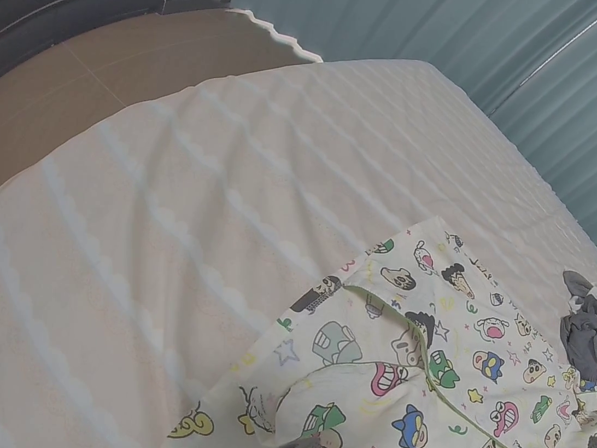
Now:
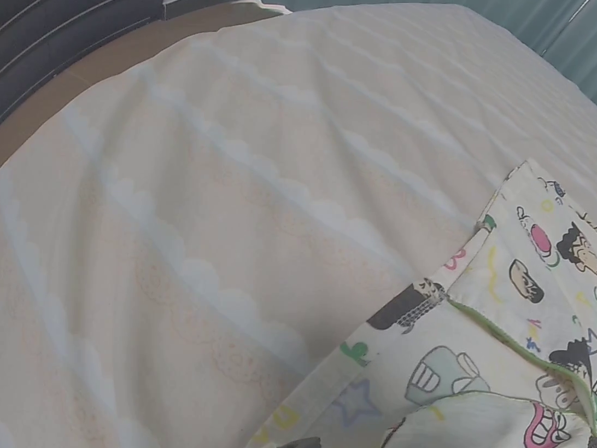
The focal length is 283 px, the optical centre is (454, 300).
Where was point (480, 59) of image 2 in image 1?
[424, 124]
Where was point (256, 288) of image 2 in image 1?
[246, 289]
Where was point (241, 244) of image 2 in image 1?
[238, 262]
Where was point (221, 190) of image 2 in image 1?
[226, 226]
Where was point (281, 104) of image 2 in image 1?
[265, 166]
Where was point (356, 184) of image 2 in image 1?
[308, 232]
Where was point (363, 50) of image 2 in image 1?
[328, 118]
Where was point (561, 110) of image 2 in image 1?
[487, 171]
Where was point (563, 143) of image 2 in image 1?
[476, 202]
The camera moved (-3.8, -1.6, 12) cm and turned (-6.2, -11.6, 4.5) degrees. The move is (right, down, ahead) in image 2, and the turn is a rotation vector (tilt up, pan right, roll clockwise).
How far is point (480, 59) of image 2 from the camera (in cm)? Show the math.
Match in image 1: (424, 124)
Lens distortion: too large to triangulate
Estimated depth ~ 43.3 cm
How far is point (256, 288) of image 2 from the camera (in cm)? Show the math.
Match in image 1: (246, 289)
Lens distortion: too large to triangulate
Estimated depth ~ 12.1 cm
